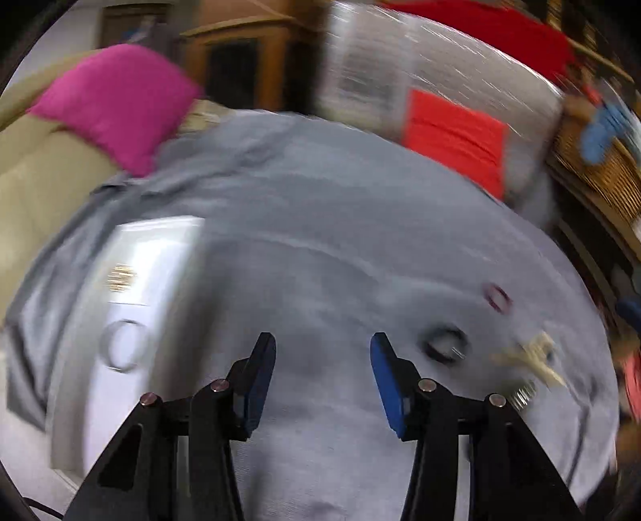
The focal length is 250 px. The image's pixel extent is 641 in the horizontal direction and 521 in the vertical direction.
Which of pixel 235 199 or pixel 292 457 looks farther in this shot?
pixel 235 199

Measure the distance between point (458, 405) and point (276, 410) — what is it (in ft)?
0.53

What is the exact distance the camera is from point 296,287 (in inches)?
10.77

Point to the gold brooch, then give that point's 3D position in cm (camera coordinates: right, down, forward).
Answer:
(121, 278), at (-24.8, 1.8, 23.5)

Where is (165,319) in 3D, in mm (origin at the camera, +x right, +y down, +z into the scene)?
(-140, 51, 188)

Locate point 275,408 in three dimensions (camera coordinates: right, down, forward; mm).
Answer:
(-37, 122, 176)

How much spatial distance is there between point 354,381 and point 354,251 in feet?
0.61

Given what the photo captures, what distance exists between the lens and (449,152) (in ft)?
2.26

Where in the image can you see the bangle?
[121, 345]

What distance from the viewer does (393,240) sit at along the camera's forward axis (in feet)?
1.23

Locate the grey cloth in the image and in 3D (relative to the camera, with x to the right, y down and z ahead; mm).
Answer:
(321, 261), at (1, 2, 311)

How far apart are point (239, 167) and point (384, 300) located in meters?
0.42

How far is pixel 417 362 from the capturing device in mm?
224

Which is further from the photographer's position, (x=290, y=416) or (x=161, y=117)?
(x=161, y=117)

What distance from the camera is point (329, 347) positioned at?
0.22m

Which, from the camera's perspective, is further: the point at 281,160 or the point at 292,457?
the point at 281,160

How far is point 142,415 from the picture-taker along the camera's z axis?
0.05 m

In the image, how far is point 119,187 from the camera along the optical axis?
1.153 feet

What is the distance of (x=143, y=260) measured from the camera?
0.26 metres

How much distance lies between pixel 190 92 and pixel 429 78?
2.675 feet
